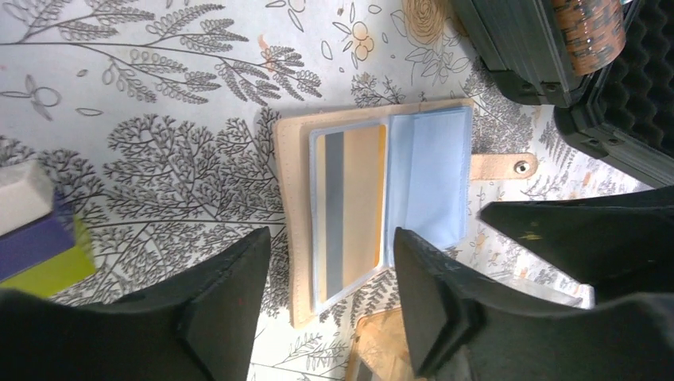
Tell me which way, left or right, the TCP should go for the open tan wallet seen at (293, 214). left
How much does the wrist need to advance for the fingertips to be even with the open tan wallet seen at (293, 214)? 0.9 centimeters
